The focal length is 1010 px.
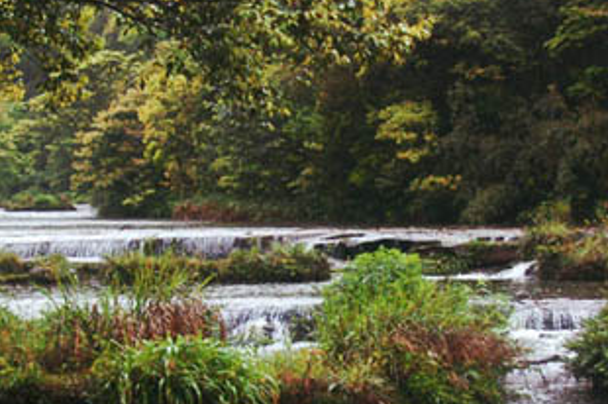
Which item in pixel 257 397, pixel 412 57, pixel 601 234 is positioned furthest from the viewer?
pixel 412 57

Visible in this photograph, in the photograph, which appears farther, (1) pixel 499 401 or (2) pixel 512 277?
(2) pixel 512 277

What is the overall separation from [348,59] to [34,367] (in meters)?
3.39

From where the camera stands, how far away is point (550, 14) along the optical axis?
26771mm

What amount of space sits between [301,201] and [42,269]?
1524cm

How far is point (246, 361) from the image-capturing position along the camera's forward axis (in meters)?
7.89

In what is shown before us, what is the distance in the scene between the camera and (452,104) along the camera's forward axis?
28192mm

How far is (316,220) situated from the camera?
30.9 meters

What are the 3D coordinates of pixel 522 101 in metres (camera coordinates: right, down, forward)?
(5.89, -2.69, 27.41)

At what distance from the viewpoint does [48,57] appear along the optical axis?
7.24 meters

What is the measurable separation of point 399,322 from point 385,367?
734 millimetres

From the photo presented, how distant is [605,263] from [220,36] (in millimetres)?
12183

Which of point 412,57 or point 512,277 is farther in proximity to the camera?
point 412,57

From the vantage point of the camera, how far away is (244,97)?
6.21 meters

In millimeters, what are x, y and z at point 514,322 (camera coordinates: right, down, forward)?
(2694, 1538, 12754)

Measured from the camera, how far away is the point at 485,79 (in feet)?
92.9

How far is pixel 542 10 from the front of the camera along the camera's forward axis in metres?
26.7

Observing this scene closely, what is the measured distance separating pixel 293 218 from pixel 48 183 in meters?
35.3

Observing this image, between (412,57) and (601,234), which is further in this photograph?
(412,57)

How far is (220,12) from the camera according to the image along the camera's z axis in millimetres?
5630

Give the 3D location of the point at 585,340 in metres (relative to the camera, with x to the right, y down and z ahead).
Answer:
(2.95, 1.45, 10.44)

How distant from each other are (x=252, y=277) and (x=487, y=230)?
23.9 feet

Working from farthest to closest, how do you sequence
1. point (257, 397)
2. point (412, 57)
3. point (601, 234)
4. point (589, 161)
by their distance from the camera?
1. point (412, 57)
2. point (589, 161)
3. point (601, 234)
4. point (257, 397)
